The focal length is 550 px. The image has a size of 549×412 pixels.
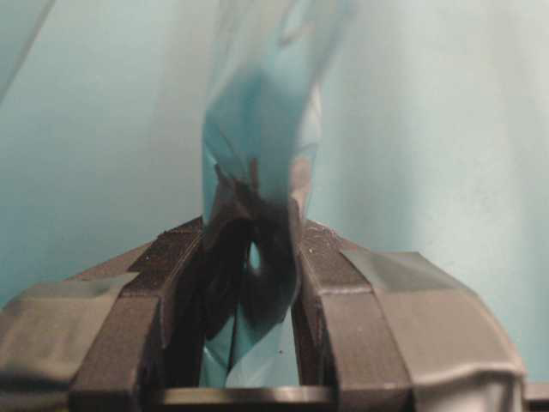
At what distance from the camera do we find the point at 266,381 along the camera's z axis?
17.6 cm

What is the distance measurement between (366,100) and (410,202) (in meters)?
0.050

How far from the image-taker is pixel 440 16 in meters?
0.253

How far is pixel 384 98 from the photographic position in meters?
0.226

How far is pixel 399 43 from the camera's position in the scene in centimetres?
24.3

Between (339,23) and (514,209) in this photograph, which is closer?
(514,209)

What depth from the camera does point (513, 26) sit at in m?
0.253

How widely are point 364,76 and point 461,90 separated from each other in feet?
0.134

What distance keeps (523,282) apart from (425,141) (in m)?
0.065

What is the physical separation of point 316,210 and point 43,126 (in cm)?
10.9

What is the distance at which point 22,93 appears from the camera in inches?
8.56

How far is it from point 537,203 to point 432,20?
0.330 feet

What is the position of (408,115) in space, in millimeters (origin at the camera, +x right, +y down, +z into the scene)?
(59, -35, 222)

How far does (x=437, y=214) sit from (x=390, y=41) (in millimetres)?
88

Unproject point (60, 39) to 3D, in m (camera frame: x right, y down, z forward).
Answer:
(-0.088, -0.070, 0.234)

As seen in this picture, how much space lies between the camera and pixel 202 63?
0.230 metres

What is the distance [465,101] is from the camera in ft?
0.747

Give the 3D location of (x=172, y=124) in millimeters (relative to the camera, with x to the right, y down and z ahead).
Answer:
(-36, -31, 213)

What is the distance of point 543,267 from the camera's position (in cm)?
19.1

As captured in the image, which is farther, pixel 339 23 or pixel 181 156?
pixel 339 23

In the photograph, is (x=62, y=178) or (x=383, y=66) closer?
(x=62, y=178)
